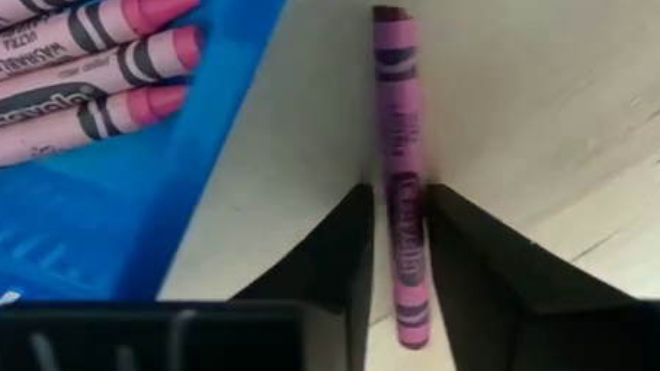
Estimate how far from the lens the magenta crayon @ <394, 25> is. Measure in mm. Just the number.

87

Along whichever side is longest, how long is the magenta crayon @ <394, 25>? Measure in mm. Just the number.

74

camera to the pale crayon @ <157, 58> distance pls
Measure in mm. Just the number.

84

